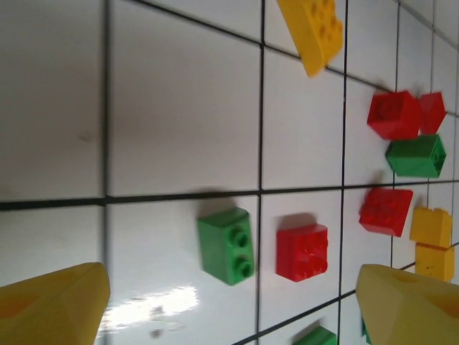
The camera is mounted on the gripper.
Could you estimate how far the yellow brick at <314, 25> is from the fingertips of the gripper?
Options: 7 inches | 14 inches | 4 inches
Answer: 7 inches
which way to nudge the arm for the small glossy red plastic brick at <394, 115>, left or right
Options: right | left
Answer: right
Along the line the hand is pointing, how far ahead of the fingertips does the small glossy red plastic brick at <394, 115> lie?
Options: 7 inches | 4 inches
Answer: 7 inches
Compared with the jaws, is the red lego at <302, 246> on the left or the right?
Options: right | left
Answer: right
How far the fingers are from the green brick at <225, 233>?
Options: 1 inch | 4 inches | 2 inches
Answer: 2 inches
